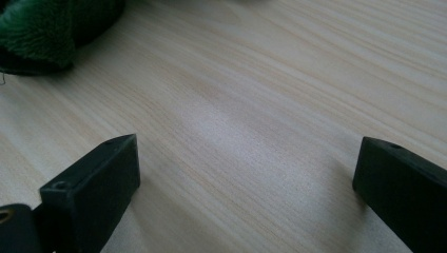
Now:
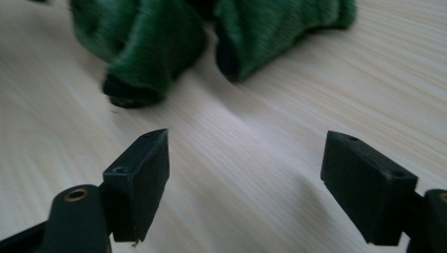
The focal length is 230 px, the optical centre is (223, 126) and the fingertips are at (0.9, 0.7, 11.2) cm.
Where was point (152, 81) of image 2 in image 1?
[51, 53]
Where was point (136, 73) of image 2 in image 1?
[26, 41]
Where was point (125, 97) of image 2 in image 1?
[11, 67]
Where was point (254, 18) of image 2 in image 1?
out of view
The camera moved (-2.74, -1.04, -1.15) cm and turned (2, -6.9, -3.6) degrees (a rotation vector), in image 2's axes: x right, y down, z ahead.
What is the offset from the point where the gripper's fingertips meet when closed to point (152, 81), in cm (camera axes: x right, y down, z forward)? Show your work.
Same point in image 1: (51, 53)
Lens distortion: small
Without the rotation = (51, 53) rotated by (-2, 6.9, 3.6) degrees = (96, 58)
Disparity in x = 96 - 152 = -56 px
Pixels from centre = 96 - 223 = -127 px
Depth = (focal length * move right - pixels from centre * move ahead) / disparity = (230 * (-2.74) - (-127) * (-1.15)) / (-56) = (-630.2 - 146.05) / (-56) = -776.25 / (-56) = 13.9 cm
Right of the camera = (x - centre x) * depth / focal length = (152 - 223) * 13.9 / 230 = -4.3 cm
Down from the camera = (y - centre y) * depth / focal length = (81 - 126) * 13.9 / 230 = -2.7 cm
Offset = (right, down, depth) - fingertips = (-4.3, -2.7, 13.9) - (0.9, 0.7, 11.2) = (-5.2, -3.4, 2.7) cm
Between the fingers? no
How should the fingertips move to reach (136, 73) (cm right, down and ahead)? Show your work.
Same point in image 1: (26, 41)
Lens distortion: small
Without the rotation = (26, 41) rotated by (-2, 6.9, 3.6) degrees = (76, 47)
Disparity in x = 76 - 136 = -60 px
Pixels from centre = 76 - 223 = -147 px
Depth = (focal length * move right - pixels from centre * move ahead) / disparity = (230 * (-2.74) - (-147) * (-1.15)) / (-60) = (-630.2 - 169.05) / (-60) = -799.25 / (-60) = 13.3 cm
Right of the camera = (x - centre x) * depth / focal length = (136 - 223) * 13.3 / 230 = -5.0 cm
Down from the camera = (y - centre y) * depth / focal length = (73 - 126) * 13.3 / 230 = -3.1 cm
Offset = (right, down, depth) - fingertips = (-5.0, -3.1, 13.3) - (0.9, 0.7, 11.2) = (-5.9, -3.8, 2.1) cm
Between the fingers? no
